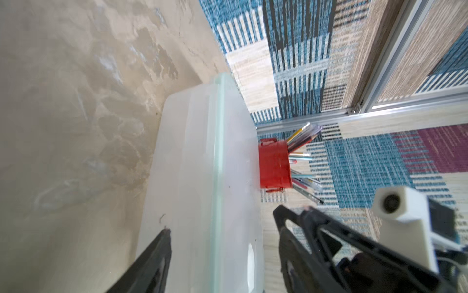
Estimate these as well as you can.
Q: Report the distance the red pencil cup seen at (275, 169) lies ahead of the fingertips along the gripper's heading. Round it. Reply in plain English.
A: Measured along the approach axis, the fingertips are short of the red pencil cup seen at (275, 169) by 0.19 m.
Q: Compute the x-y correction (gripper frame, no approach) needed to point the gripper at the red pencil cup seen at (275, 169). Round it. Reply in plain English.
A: The alignment correction needed for the red pencil cup seen at (275, 169) in the gripper frame is 0.09 m to the right and 0.09 m down.
